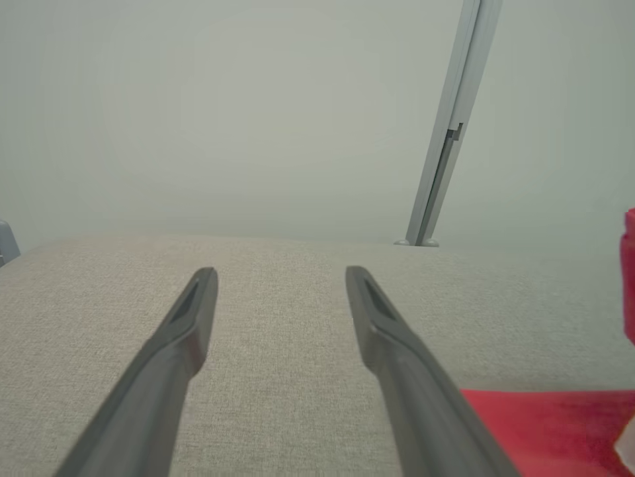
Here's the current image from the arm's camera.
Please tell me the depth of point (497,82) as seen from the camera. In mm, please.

I'd say 662 millimeters.

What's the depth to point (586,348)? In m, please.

It's about 0.293 meters away.

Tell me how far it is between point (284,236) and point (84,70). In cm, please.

Looks like 50.9 centimeters.

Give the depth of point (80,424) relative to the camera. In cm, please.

I'd estimate 18.2 centimeters.

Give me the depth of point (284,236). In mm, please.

The camera is 750 millimeters from point (284,236).

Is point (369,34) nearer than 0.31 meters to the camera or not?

No

